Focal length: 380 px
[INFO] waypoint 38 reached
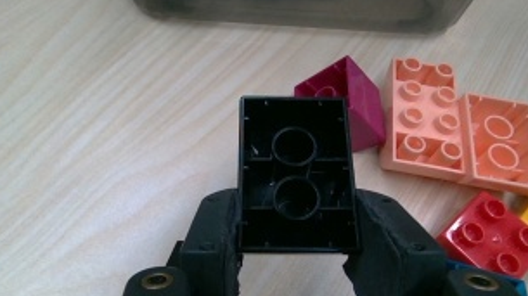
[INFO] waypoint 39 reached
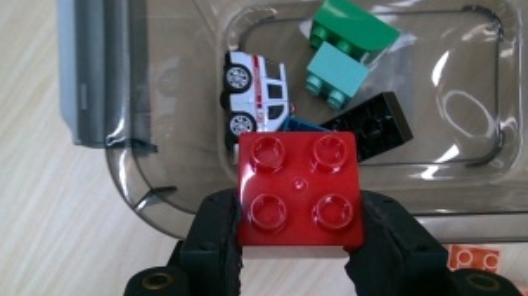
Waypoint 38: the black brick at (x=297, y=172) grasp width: 3.1cm
